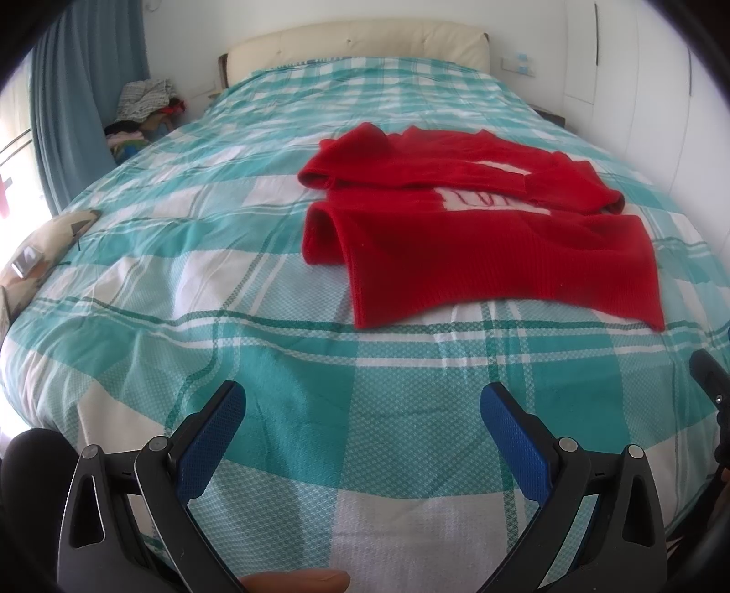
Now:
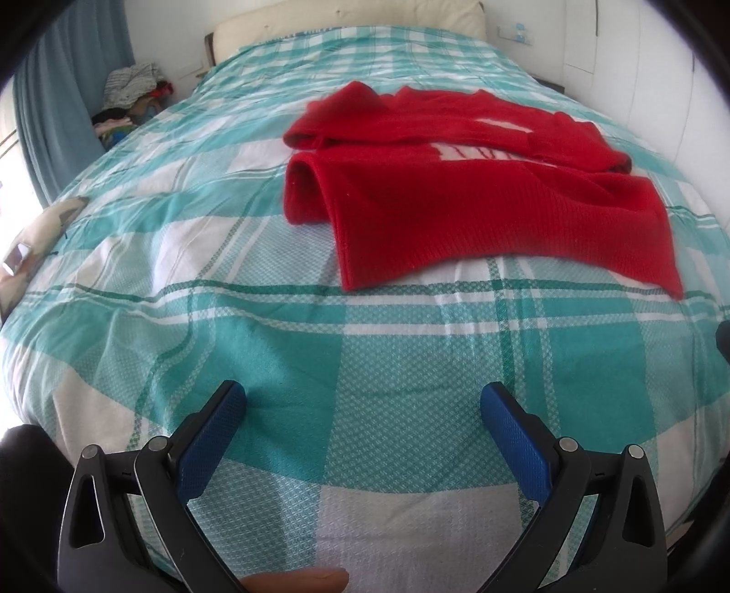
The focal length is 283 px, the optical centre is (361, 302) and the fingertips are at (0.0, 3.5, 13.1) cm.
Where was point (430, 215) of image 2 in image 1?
[433, 264]
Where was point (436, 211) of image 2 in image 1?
[438, 260]
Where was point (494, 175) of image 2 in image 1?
[490, 225]
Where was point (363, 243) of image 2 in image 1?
[375, 289]
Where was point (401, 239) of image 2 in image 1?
[407, 286]
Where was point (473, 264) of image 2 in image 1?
[468, 307]
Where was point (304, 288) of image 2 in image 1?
[321, 325]
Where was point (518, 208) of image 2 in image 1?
[511, 256]
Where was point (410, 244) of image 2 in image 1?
[415, 289]
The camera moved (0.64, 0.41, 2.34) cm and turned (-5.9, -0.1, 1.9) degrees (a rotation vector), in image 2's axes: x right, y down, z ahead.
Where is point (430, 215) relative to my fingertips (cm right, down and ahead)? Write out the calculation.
Same point in image 1: (433, 264)
Lens distortion: too large to triangulate
Estimated depth ≈ 14.9 cm
Right of the camera ≈ 3.9 cm
Down from the camera ≈ -4.8 cm
From the fingertips = (right, down, depth) - fingertips = (3.9, -4.8, 14.9) - (0.0, 3.5, 13.1) = (3.9, -8.3, 1.8) cm
Is that point where the fingertips would close? no
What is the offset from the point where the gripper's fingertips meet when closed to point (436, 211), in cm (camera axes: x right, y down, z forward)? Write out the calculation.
Same point in image 1: (438, 260)
Lens distortion: too large to triangulate
Estimated depth ≈ 15.0 cm
Right of the camera ≈ 4.3 cm
Down from the camera ≈ -5.2 cm
From the fingertips = (right, down, depth) - fingertips = (4.3, -5.2, 15.0) - (0.0, 3.5, 13.1) = (4.3, -8.7, 1.9) cm
Is that point where the fingertips would close? no
